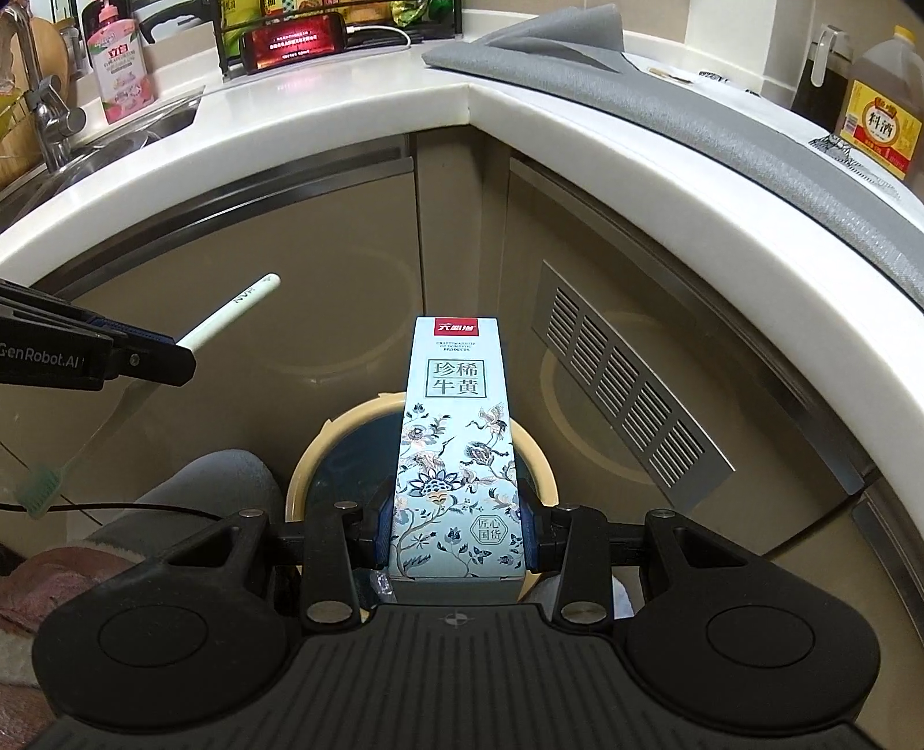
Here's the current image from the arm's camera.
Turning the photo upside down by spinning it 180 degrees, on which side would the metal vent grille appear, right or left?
left
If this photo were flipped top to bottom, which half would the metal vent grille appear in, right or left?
right
